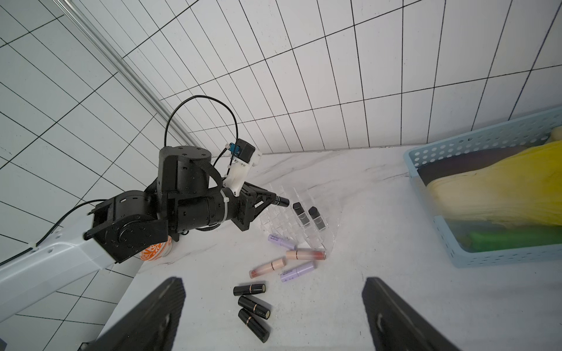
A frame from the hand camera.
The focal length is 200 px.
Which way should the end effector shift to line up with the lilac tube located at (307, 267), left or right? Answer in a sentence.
Aligning the TCP with the lilac tube located at (307, 267) requires a shift to the right.
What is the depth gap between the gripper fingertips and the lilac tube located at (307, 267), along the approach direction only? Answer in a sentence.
In the gripper's forward direction, the gap from the tips to the lilac tube located at (307, 267) measures 24.3 centimeters.
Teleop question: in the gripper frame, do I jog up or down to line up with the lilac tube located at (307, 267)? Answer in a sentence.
For pointing at the lilac tube located at (307, 267), the required vertical shift in the gripper frame is down.
